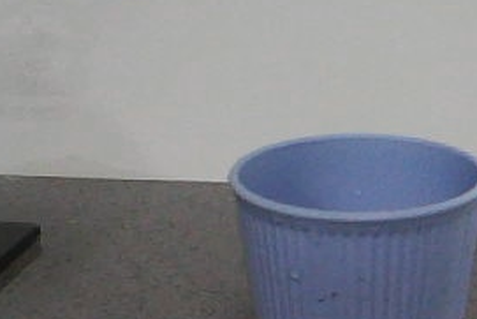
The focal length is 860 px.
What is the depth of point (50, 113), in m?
0.58
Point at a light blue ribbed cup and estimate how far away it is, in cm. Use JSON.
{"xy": [359, 222], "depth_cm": 23.0}
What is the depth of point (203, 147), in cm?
57.6
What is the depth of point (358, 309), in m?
0.24
